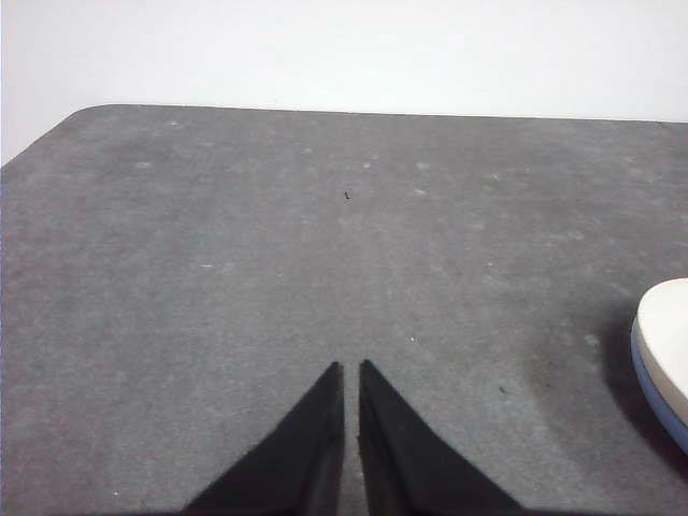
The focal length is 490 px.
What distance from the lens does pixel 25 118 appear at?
0.68 m

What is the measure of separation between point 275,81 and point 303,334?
19.01 inches

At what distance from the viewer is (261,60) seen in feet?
2.19

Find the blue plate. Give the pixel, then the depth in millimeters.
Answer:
(658, 404), 245 millimeters

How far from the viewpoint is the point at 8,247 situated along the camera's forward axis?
37.4cm

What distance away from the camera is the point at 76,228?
40.3 centimetres

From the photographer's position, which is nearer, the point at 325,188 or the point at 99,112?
the point at 325,188

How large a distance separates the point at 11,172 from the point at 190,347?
1.100ft

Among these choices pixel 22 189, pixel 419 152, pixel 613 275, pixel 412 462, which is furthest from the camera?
pixel 419 152

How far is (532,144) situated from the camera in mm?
645

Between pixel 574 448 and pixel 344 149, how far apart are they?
43.0cm

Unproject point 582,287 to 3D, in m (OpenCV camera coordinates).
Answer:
(0.174, 0.022, 0.372)

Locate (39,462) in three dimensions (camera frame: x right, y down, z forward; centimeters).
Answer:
(-14.5, 9.5, 22.7)

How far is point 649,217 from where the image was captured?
0.48 metres

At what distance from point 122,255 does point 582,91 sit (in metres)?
0.68

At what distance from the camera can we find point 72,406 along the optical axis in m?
0.25

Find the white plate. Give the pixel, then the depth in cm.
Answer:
(670, 344), 26.3 cm

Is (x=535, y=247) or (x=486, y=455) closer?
(x=486, y=455)

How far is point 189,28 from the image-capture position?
2.087 ft
